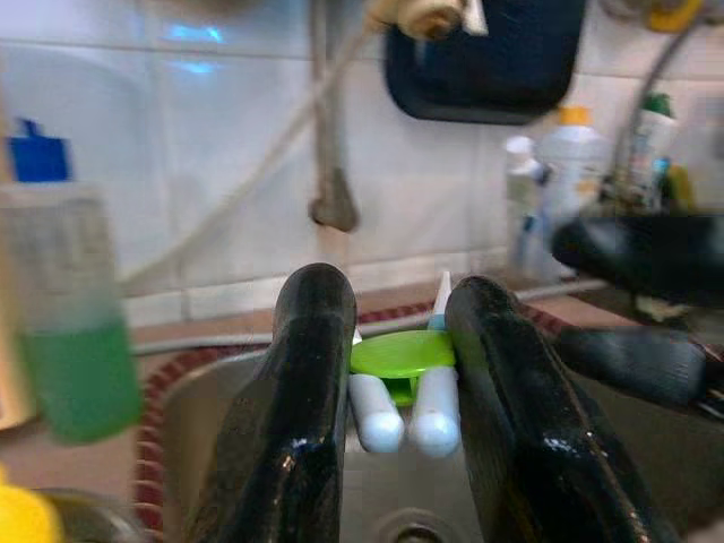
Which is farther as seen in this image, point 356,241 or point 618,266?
point 356,241

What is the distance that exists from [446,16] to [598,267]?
0.863 ft

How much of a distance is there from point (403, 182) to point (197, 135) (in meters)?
0.244

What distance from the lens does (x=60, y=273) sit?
0.270 meters

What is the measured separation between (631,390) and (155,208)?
0.437 m

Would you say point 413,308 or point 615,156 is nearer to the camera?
point 413,308

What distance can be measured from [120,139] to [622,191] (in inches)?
26.33

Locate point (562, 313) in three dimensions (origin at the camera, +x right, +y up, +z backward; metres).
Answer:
(0.221, -0.047, -0.505)

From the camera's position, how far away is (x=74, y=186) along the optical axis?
10.81 inches

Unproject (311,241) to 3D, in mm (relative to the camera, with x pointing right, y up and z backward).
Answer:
(-62, 36, -532)

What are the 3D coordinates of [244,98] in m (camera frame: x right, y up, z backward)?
(-0.122, 0.177, -0.463)

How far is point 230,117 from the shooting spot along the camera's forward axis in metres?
0.461

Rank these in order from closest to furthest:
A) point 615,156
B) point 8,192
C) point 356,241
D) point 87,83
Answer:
point 8,192 → point 87,83 → point 356,241 → point 615,156

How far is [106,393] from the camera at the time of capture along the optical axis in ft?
1.002

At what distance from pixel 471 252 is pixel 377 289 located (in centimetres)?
15.3

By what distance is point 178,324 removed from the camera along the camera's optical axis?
1.583 ft

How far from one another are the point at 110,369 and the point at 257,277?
0.735ft

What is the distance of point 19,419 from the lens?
291 mm

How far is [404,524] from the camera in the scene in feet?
1.432

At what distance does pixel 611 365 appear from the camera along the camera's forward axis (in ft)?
0.476

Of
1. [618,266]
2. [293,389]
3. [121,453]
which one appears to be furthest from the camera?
[121,453]

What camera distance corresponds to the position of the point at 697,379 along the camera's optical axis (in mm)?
136

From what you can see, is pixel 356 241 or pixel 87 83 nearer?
pixel 87 83
